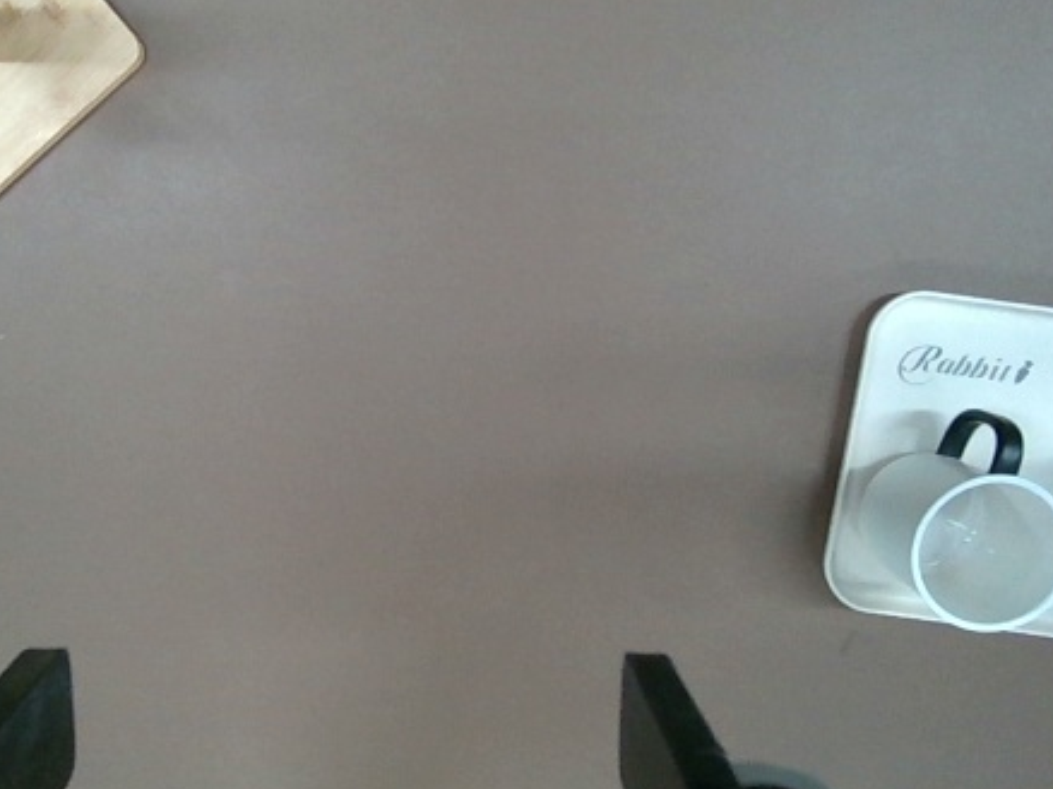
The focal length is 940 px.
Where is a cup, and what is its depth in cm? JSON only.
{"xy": [982, 540], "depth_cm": 62.4}
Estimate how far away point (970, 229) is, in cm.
61.2
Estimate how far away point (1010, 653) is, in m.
0.642
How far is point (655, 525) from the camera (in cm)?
64.2
